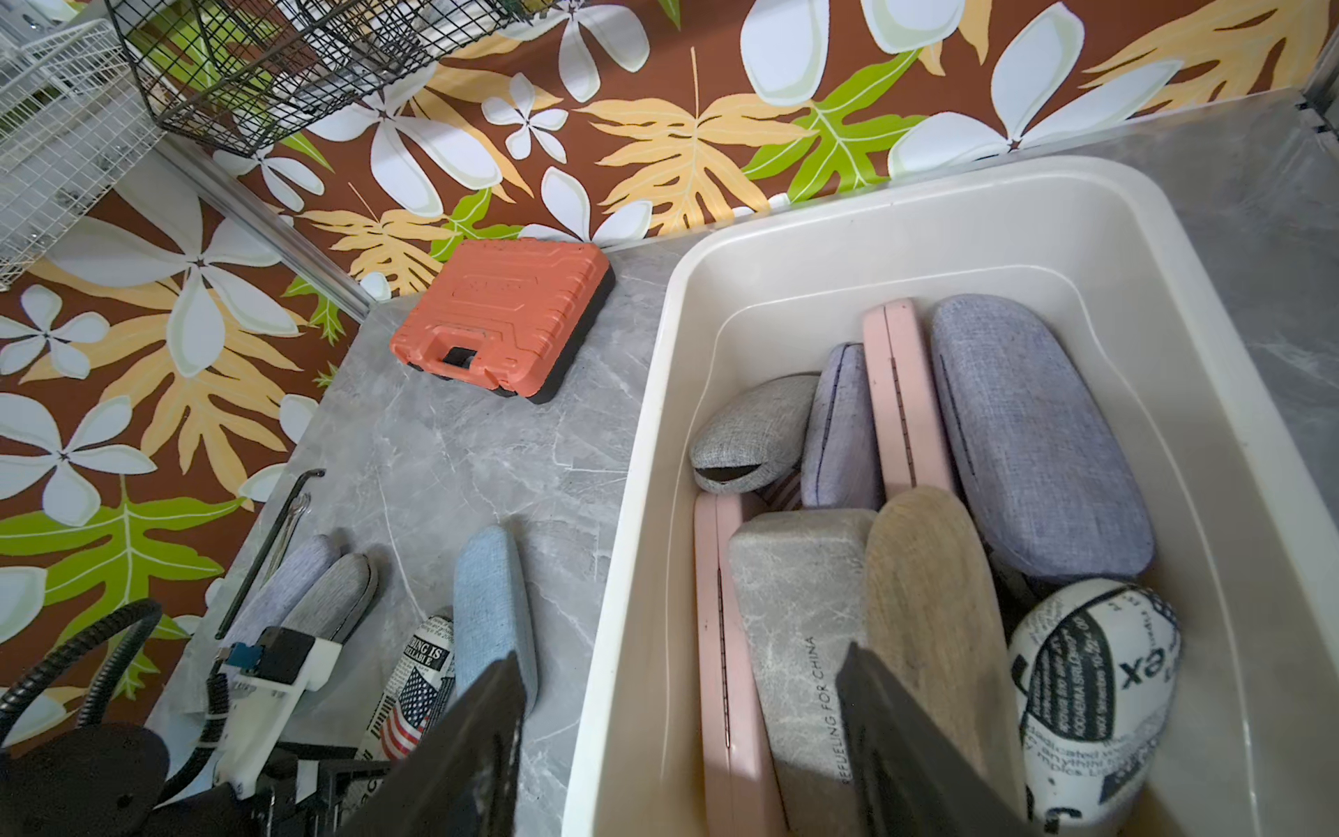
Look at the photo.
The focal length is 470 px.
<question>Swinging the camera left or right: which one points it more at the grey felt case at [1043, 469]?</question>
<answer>right</answer>
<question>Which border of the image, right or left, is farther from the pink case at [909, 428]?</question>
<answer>left</answer>
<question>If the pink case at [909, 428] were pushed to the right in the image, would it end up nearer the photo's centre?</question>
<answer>no</answer>
